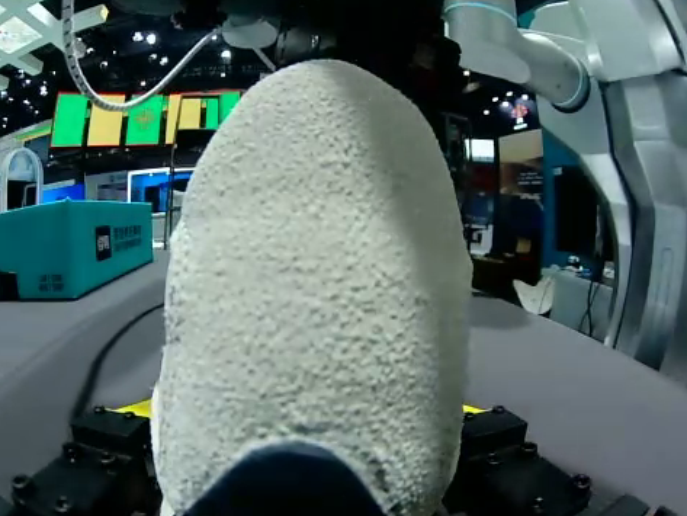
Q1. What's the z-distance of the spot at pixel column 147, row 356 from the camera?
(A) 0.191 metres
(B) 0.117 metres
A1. A

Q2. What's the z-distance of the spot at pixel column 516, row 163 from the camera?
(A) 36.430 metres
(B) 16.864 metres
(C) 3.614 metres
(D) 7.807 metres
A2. C

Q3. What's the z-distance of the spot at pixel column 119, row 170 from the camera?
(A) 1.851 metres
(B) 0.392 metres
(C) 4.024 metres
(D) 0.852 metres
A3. C

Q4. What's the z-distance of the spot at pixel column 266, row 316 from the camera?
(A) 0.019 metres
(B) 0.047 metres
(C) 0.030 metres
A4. B

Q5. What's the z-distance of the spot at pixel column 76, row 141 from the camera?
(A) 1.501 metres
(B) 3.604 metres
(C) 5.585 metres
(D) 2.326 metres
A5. B

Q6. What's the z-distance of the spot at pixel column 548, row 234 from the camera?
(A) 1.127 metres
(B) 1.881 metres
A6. B

